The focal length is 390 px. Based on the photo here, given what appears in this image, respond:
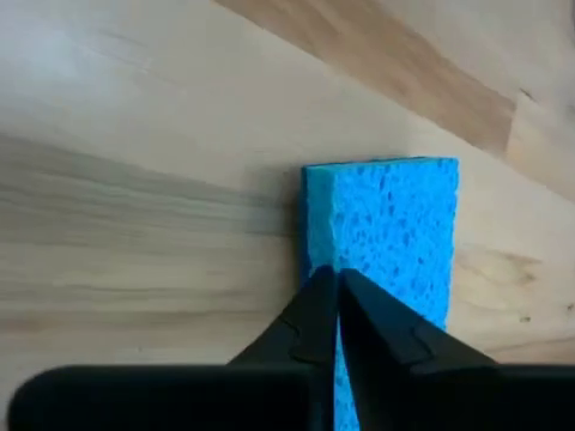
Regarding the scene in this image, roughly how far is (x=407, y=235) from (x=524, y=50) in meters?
0.140

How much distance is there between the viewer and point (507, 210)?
0.203 metres

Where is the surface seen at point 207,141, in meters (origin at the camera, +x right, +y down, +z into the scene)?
(-0.021, -0.019, 0.103)

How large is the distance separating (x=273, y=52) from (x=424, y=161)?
0.193 feet

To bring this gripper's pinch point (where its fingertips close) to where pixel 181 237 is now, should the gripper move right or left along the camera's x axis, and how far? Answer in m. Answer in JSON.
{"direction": "left", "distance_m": 0.042}

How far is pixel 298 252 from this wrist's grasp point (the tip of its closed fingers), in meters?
0.021

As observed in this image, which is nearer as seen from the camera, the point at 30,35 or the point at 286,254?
the point at 30,35

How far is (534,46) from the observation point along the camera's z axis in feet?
0.649

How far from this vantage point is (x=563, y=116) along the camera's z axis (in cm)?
23.0

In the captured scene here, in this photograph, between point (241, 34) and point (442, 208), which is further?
point (442, 208)

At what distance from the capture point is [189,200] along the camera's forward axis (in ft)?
0.335

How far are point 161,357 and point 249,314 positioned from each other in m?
0.027

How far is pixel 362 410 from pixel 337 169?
2.32 inches

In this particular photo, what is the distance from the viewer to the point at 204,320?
10.9 centimetres

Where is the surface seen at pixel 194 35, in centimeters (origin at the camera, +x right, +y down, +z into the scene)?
(-2.3, -4.5, 9.7)

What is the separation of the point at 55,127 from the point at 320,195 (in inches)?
2.52

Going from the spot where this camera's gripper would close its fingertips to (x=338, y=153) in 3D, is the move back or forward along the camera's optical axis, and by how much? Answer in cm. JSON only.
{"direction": "forward", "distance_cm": 2.1}

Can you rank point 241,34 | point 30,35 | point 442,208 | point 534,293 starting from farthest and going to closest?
1. point 534,293
2. point 442,208
3. point 241,34
4. point 30,35

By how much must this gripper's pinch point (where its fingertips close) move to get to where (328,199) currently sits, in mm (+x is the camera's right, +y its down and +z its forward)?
(-4, -24, -4)

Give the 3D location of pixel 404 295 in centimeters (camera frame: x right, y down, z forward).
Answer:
(3.8, 2.6, 12.4)

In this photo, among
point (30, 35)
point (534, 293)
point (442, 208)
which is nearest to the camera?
point (30, 35)

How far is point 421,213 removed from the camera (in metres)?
0.125

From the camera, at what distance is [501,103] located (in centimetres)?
18.5

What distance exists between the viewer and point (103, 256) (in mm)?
92

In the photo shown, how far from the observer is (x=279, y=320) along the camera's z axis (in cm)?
7.3

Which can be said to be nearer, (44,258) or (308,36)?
(44,258)

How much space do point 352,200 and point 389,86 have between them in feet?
0.185
